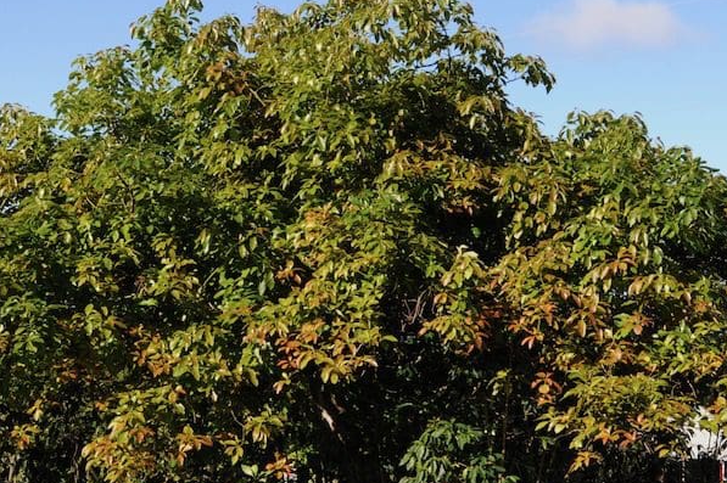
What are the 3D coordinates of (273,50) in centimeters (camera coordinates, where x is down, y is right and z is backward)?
(-174, -83, -955)

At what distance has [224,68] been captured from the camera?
360 inches

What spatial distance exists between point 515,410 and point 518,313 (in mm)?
1343

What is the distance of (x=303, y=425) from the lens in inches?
361

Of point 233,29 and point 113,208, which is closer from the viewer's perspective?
point 113,208

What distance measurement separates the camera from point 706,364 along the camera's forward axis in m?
7.99

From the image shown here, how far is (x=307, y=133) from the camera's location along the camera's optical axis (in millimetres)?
8493

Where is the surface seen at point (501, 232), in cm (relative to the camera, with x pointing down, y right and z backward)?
(-7, 121, -937)

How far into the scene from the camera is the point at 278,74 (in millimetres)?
9206

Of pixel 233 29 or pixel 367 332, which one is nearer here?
pixel 367 332

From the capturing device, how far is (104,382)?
903 cm

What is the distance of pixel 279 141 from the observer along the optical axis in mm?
8694

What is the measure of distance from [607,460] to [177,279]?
5498 mm

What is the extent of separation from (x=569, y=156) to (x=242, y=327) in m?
3.16

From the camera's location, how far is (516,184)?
858 cm

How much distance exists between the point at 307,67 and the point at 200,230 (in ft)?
5.47

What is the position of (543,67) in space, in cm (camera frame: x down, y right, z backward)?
(-160, 165, -982)

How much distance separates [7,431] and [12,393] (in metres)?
1.22

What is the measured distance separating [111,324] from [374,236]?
214 cm

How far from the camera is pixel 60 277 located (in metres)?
8.30
